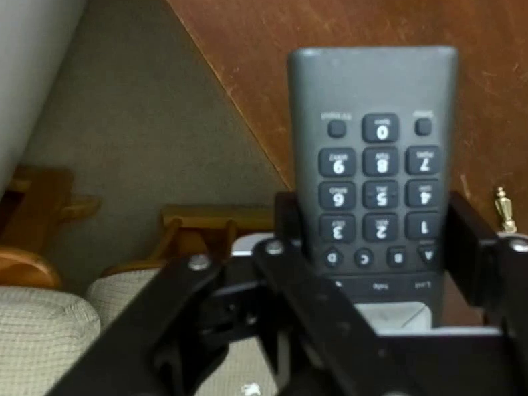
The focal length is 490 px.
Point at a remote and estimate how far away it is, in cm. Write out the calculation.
Location: (371, 93)
Endpoints: (372, 47), (372, 302)
Apparent size = 302 − 47 = 255 px
Real size ≈ 7.9 cm
Depth = focal length × real size / apparent size = 490 × 7.9 / 255 = 15.2 cm
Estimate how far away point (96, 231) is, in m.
1.001
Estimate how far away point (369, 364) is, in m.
0.076
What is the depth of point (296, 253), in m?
0.123
